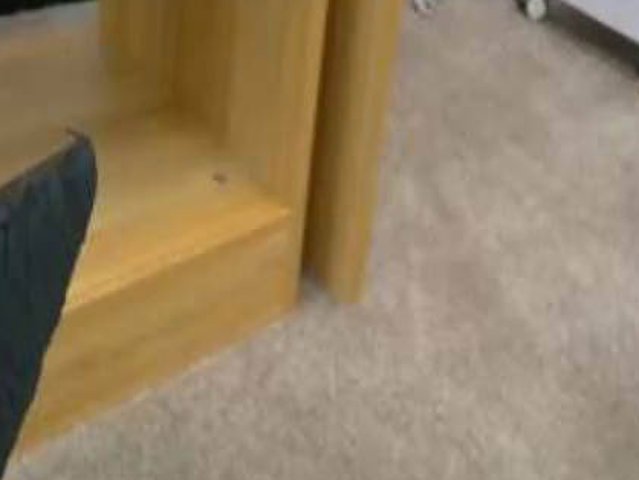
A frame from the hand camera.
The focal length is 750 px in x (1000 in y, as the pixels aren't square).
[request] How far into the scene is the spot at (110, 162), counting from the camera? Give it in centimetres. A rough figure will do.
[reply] 67cm
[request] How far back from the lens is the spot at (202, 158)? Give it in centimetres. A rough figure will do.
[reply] 70cm
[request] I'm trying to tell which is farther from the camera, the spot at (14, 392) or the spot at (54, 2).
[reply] The spot at (54, 2)
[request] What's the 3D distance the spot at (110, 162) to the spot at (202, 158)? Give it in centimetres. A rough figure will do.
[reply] 8cm
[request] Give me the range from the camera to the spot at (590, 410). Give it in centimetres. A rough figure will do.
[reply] 67cm
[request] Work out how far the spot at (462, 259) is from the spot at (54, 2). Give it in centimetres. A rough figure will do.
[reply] 67cm
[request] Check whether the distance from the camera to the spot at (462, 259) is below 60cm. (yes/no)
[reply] No
